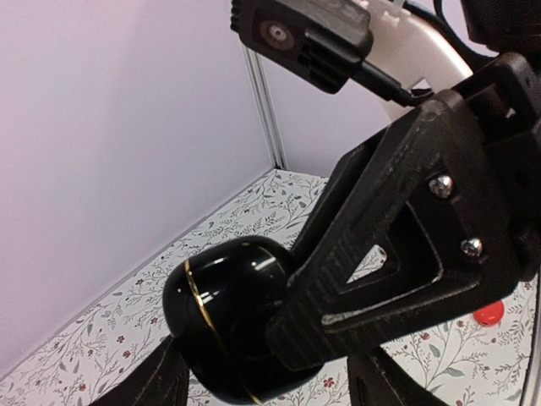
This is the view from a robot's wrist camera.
<question>If the red disc were moved to the opposite side of the gripper, would it then be to the right of the gripper from the camera's view?</question>
<answer>no</answer>
<question>If I pad the canvas so the red disc ends up centred, which side needs no padding, left or right?</question>
<answer>left</answer>
